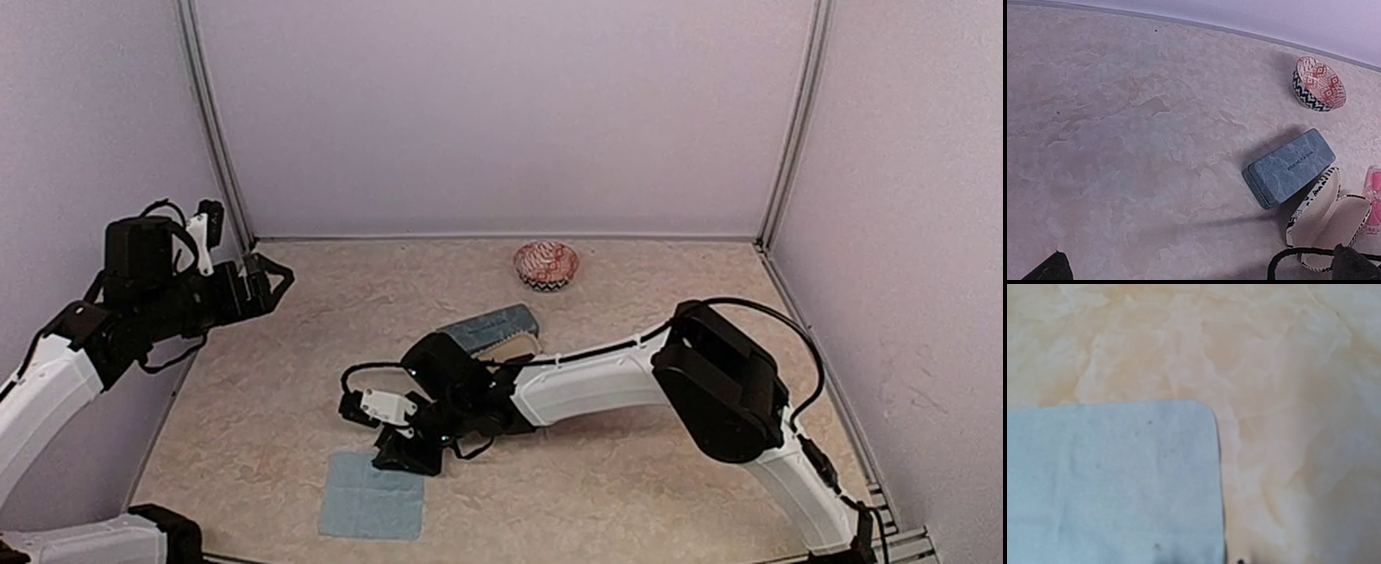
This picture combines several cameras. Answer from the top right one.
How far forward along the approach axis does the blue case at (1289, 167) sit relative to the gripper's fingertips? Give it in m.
0.279

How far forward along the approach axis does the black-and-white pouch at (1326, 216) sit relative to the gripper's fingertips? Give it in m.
0.260

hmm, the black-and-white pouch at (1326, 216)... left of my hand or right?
right

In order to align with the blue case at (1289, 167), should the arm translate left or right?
right

